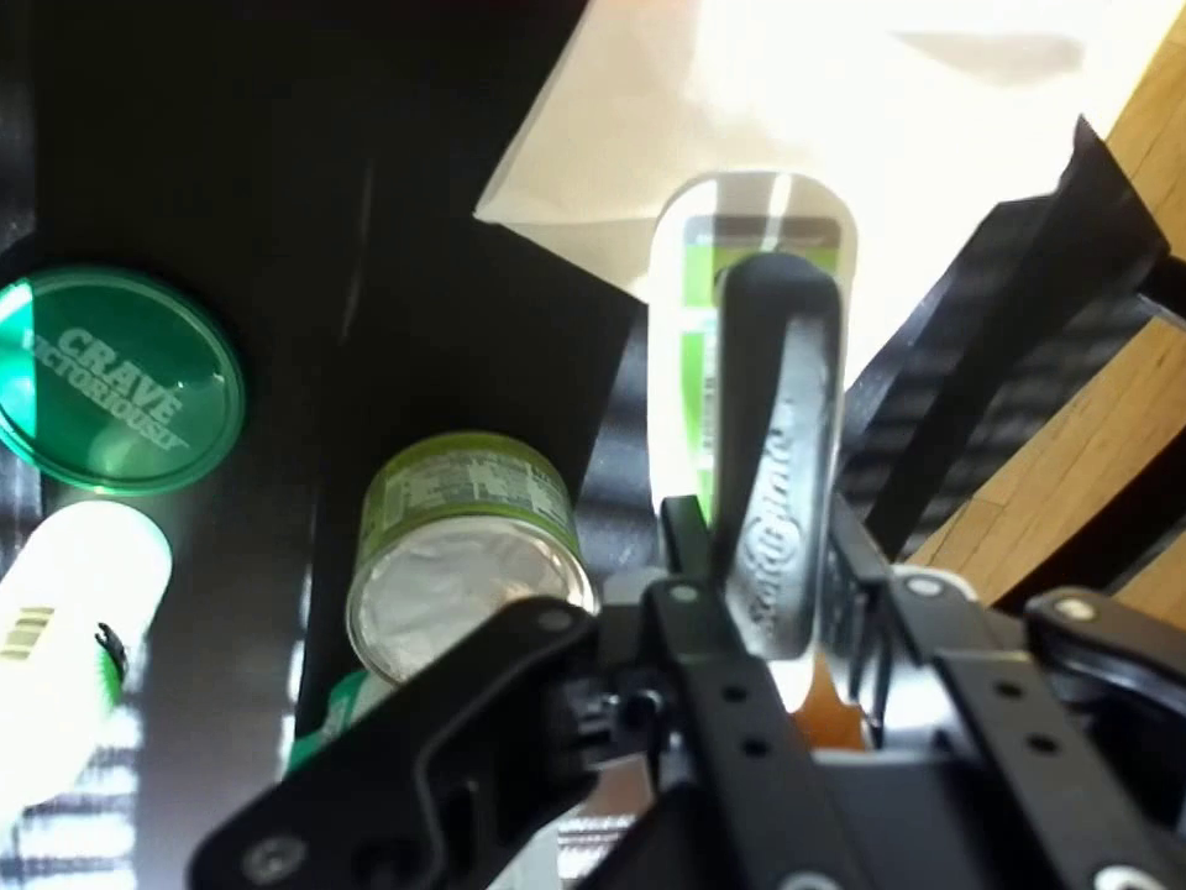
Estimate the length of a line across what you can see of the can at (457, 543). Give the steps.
Actual size ≈ 8.3 cm
Opposite edges: (352, 584), (568, 502)
Size in pixels = sqrt((568 - 352)^2 + (584 - 502)^2) = 231 px
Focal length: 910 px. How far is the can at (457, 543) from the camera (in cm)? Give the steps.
Depth = focal length * actual size / size in pixels = 910 * 8.3 / 231 = 32.7 cm
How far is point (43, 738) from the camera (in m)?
0.261
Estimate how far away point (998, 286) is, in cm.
68.3
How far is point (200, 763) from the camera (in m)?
0.423
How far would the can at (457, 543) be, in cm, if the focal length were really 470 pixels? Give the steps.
Depth = focal length * actual size / size in pixels = 470 * 8.3 / 231 = 16.9 cm
